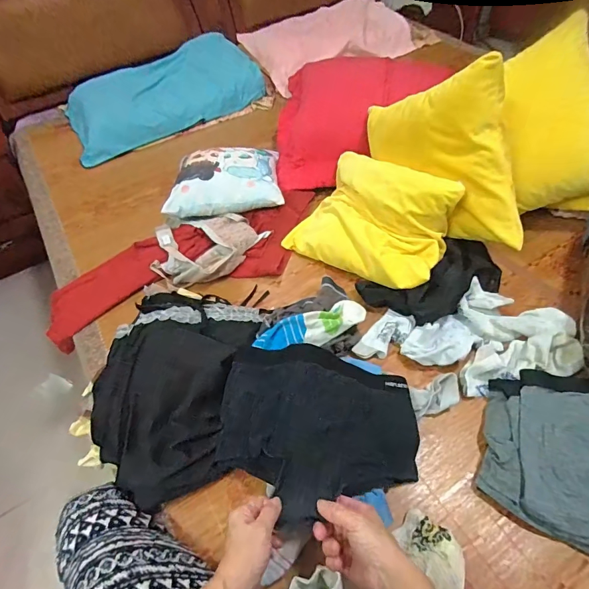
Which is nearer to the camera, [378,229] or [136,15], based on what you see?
[378,229]

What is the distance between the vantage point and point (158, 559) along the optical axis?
0.508 meters

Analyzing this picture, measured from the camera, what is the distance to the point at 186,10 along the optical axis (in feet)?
4.994

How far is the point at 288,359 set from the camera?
63.2cm

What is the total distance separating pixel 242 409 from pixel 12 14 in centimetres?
162.5

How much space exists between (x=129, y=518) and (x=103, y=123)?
1185 millimetres

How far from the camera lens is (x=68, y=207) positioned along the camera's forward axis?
3.553 feet

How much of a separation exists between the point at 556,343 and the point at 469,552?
38.6 cm

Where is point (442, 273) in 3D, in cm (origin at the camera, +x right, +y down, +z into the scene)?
(30.0, -4.2, 77.1)

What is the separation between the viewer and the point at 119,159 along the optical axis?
123.1cm

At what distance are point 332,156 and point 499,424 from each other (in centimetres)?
75.9

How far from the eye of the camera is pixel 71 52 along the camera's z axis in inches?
57.23

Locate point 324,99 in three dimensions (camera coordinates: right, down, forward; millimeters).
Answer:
(86, -565, 1107)

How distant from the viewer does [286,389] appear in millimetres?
612

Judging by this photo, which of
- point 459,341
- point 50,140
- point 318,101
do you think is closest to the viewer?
point 459,341

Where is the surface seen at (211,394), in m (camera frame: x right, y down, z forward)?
(-0.139, 0.167, 0.639)

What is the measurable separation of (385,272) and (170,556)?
0.601 metres

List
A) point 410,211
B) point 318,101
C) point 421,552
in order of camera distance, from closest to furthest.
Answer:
point 421,552
point 410,211
point 318,101

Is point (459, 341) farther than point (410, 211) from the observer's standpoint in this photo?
No

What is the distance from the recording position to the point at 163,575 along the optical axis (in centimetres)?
49.0

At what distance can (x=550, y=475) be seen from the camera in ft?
1.821

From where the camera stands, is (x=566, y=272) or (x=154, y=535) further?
(x=566, y=272)

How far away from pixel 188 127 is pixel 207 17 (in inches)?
23.02
